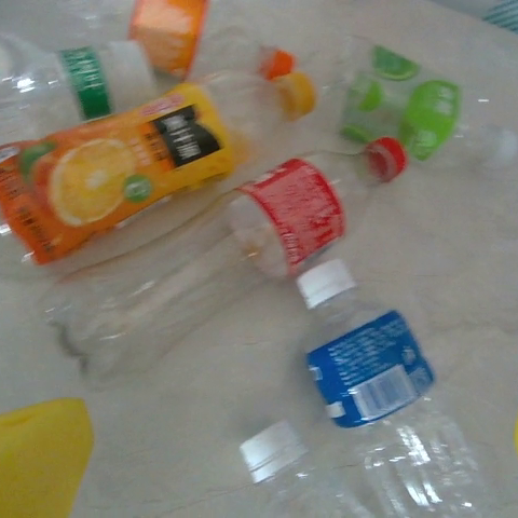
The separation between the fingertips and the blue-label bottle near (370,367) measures 13.4 cm.
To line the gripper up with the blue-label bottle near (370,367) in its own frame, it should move 3.7 cm to the right and 7.4 cm down.
